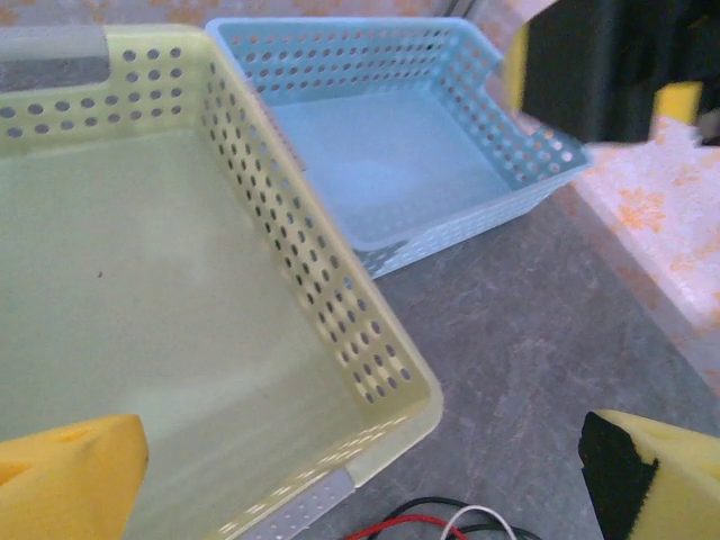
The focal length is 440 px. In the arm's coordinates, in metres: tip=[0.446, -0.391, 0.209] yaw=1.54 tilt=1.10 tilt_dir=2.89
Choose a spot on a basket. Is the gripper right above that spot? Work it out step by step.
Basket: pixel (186, 291)
Going straight down, the gripper lands at: (227, 515)
Error right in the image ≈ -0.048 m
Error up in the image ≈ 0.127 m
Image right, in the arm's axes = (cos(yaw), sin(yaw)) = (cos(1.54), sin(1.54)) = (0.031, 1.000)
Image up, in the arm's axes = (-sin(yaw), cos(yaw)) = (-1.000, 0.031)
Move = error right · image right + error up · image up = -0.048 · (0.031, 1.000) + 0.127 · (-1.000, 0.031) = (-0.128, -0.044) m
Goal = tip + move = (0.446, -0.391) + (-0.128, -0.044) = (0.318, -0.435) m
Distance to move = √((-0.128)² + (-0.044)²) = 0.135 m
Lined up (within 0.02 m)? 0.135 ≥ 0.02, so no
